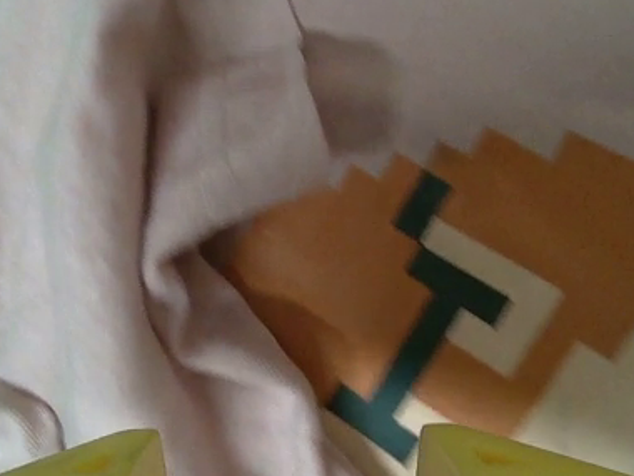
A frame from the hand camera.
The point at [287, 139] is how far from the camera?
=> about 14.3cm
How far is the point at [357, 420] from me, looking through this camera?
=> about 14.1cm
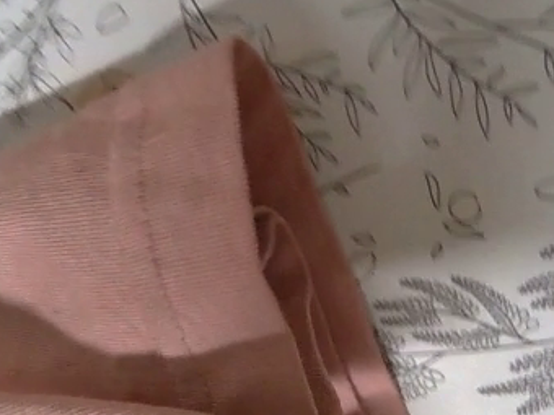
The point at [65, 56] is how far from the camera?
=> about 13.2cm
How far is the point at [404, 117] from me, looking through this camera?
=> about 11.8cm
